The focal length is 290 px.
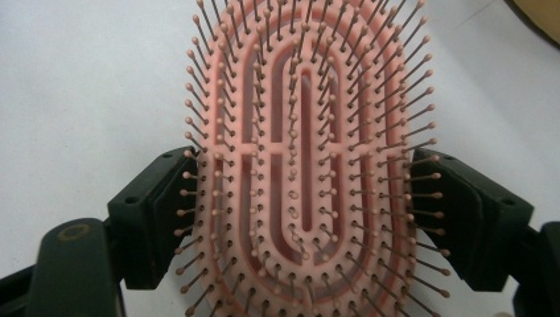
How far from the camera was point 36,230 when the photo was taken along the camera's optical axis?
0.327ft

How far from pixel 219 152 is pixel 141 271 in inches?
1.38

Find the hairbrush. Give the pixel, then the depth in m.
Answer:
(297, 132), 0.082 m

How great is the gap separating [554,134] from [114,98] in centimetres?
16.5

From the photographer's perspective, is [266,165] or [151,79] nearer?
[266,165]

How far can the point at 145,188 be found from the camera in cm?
6.6

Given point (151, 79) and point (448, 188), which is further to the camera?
point (151, 79)

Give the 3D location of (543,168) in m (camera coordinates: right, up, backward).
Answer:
(0.097, -0.004, -0.105)

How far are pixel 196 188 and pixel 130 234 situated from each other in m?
0.024

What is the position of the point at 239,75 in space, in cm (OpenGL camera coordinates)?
(-1.2, 2.4, -8.5)

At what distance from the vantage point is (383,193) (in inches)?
3.21

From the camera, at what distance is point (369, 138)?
0.082 m

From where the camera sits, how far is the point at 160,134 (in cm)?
10.5

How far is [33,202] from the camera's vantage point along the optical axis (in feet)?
0.332

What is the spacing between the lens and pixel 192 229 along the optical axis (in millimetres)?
81

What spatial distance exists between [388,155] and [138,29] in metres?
0.104

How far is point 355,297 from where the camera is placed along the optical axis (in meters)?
0.076

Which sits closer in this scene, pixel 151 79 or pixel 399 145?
pixel 399 145
